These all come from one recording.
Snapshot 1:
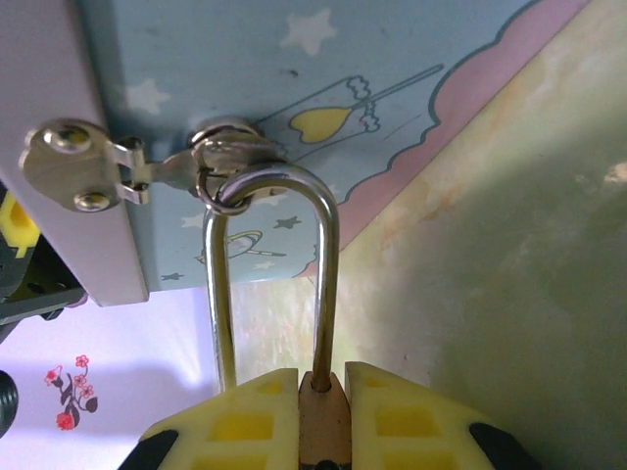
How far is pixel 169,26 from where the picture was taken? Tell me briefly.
Close to 4.2 cm.
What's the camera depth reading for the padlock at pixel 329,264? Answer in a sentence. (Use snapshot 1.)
That's 7.6 cm.
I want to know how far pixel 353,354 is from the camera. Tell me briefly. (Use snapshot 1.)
12.0 cm.
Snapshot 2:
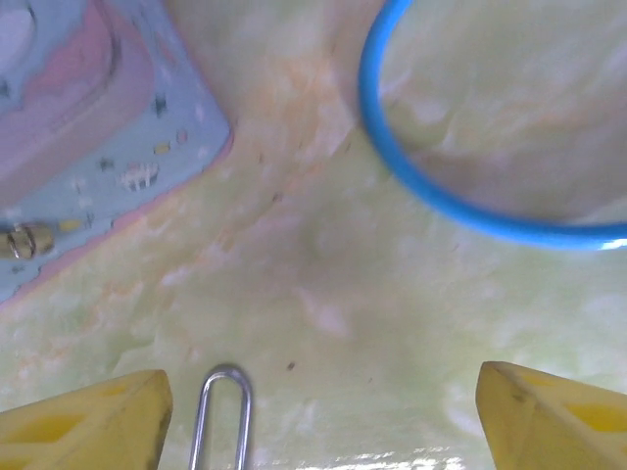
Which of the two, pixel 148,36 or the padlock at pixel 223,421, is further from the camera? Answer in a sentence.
The padlock at pixel 223,421 is the more distant one.
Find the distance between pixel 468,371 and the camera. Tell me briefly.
Roughly 14.4 cm from the viewpoint.
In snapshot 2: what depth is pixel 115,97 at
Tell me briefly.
Around 10.8 cm.
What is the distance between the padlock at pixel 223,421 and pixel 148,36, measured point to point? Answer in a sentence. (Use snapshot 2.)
I'd say 15.2 cm.
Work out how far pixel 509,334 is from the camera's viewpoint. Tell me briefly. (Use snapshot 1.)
6.4 cm, roughly.
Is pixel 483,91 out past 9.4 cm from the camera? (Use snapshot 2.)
yep
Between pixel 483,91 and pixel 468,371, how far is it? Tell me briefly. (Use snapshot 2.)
About 10.9 cm apart.
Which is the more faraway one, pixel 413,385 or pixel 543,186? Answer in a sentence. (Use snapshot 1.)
Pixel 413,385 is further.
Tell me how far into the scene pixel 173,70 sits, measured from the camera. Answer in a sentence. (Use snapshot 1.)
I'd say 4.7 cm.
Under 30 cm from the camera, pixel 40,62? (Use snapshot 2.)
yep
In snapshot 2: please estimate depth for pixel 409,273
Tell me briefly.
15.2 cm or so.
